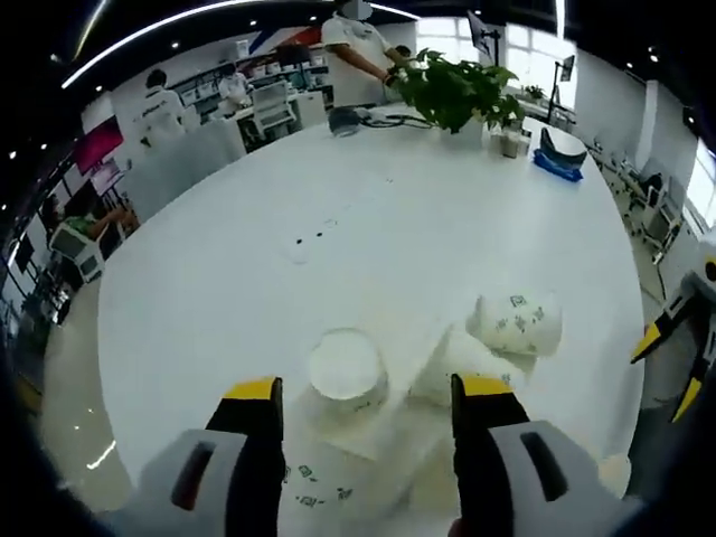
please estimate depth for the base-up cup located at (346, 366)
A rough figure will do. around 15 centimeters
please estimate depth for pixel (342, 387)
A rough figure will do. around 14 centimeters
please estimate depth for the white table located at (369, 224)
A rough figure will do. around 37 centimeters
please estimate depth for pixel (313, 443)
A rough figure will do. around 17 centimeters
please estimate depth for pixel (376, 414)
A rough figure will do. around 19 centimeters
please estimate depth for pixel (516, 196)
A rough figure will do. around 41 centimeters
